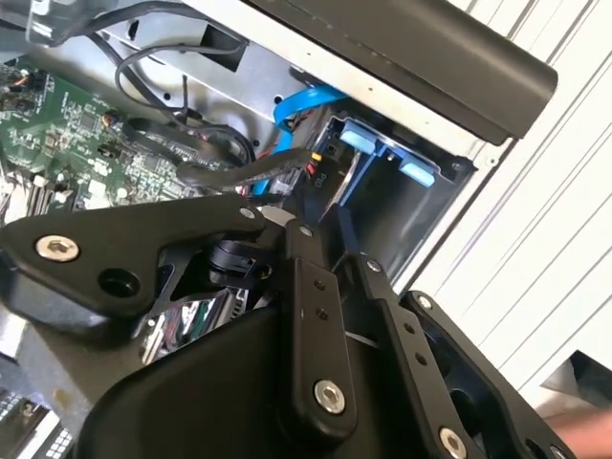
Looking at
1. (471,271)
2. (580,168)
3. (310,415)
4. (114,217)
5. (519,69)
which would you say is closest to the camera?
(310,415)

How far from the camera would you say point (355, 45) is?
14.6 cm

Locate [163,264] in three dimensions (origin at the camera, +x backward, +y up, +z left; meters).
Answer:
(-0.087, -0.008, 0.033)

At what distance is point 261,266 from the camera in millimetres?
112

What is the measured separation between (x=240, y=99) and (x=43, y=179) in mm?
205

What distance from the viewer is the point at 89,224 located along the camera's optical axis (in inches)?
3.04

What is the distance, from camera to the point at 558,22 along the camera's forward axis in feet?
0.92

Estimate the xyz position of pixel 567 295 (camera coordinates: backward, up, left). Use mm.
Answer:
(-373, -67, -262)

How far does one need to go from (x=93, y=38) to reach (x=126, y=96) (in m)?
0.05

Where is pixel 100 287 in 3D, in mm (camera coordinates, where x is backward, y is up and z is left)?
(-66, -10, 36)

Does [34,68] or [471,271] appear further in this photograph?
[471,271]

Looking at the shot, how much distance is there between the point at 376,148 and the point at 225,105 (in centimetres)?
16.9

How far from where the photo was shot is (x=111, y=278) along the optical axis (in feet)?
0.23

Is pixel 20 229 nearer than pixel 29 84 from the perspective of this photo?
Yes

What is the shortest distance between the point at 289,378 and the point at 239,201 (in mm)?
65

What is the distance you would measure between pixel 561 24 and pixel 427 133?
21.8cm

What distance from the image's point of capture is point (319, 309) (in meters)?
0.09

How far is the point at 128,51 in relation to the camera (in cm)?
29.5

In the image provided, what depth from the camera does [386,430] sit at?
0.07 m

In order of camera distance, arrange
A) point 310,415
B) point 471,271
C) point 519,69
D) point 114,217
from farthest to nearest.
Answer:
1. point 471,271
2. point 519,69
3. point 114,217
4. point 310,415

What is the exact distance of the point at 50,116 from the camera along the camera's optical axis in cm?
31.2

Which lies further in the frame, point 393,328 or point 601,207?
point 601,207

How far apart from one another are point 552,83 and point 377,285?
0.372 feet
